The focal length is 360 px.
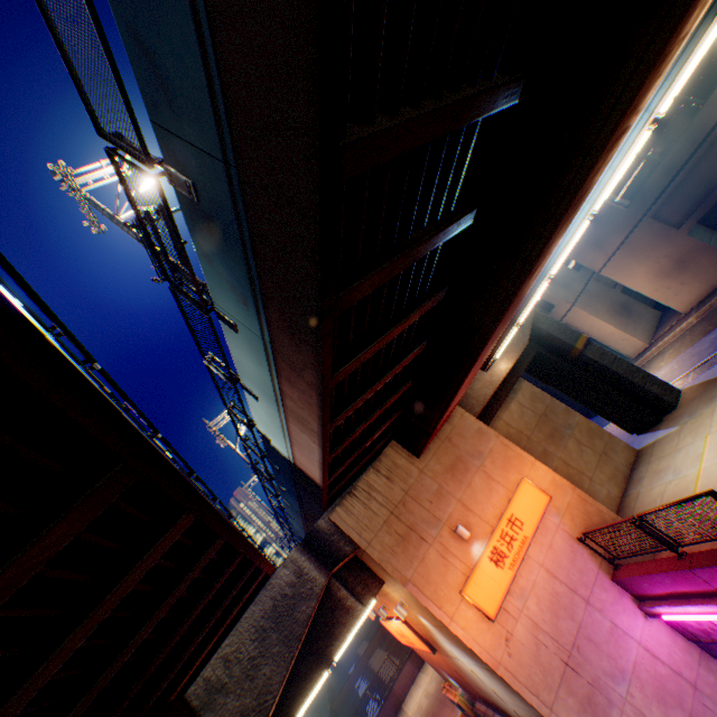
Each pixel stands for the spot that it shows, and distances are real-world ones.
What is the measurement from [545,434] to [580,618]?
323 inches

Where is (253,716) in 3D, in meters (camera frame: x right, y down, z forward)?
(-2.64, 9.03, 9.05)

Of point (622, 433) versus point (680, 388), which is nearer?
point (680, 388)

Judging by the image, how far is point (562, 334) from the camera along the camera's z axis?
18.3m

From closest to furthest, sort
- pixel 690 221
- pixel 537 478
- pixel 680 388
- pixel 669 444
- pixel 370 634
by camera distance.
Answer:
pixel 537 478
pixel 669 444
pixel 680 388
pixel 690 221
pixel 370 634

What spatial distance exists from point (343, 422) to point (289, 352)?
3.55 metres

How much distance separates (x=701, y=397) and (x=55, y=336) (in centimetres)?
2081

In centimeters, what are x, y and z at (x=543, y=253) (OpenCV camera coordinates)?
(311, -176, 602)

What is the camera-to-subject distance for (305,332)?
4.79 meters

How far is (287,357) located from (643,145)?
86.2 ft

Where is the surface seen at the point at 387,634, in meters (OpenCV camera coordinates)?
(3.46, 33.44, 43.41)

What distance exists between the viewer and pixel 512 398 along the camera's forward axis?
60.0ft

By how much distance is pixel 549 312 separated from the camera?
29578 millimetres

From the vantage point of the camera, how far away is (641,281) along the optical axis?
24.1 m

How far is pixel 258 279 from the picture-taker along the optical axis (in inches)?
186

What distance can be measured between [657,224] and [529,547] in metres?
21.6

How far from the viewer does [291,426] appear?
8094 millimetres

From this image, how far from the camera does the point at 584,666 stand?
987cm

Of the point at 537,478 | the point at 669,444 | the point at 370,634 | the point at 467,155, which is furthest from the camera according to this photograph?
the point at 370,634

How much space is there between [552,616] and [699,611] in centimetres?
347

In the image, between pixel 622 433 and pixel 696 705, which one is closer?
pixel 696 705

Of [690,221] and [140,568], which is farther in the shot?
[690,221]

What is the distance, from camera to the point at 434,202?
5426mm
